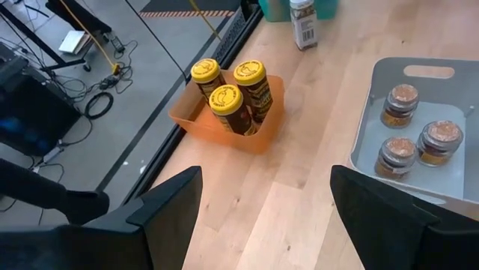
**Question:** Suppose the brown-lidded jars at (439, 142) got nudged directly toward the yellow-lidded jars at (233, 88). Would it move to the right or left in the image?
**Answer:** left

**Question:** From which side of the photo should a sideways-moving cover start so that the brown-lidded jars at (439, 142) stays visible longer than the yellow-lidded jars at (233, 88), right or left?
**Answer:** left

